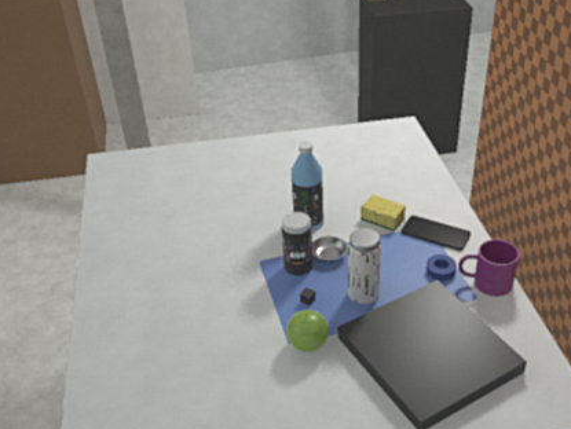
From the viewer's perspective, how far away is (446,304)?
1323 mm

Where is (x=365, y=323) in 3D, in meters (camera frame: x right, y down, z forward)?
(0.148, 0.204, 1.296)

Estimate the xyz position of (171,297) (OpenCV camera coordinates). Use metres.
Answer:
(-0.225, 0.167, 1.432)

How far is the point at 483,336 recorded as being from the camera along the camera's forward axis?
1252mm

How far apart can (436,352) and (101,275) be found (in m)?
0.710

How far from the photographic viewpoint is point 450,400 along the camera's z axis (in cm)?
114.3

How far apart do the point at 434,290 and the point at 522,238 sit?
1.974ft

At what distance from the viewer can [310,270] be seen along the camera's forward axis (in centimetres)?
145.9

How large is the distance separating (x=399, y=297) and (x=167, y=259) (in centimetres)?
50.8

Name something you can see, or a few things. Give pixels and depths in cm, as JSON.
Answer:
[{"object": "bottle", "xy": [308, 186], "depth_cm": 150.1}, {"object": "jar", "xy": [297, 244], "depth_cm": 140.2}]

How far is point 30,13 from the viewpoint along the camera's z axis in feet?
9.001

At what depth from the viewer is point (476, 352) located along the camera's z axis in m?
1.222

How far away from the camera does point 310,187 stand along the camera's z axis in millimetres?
1504

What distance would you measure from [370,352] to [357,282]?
15.7 centimetres

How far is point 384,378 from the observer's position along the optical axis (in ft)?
3.904
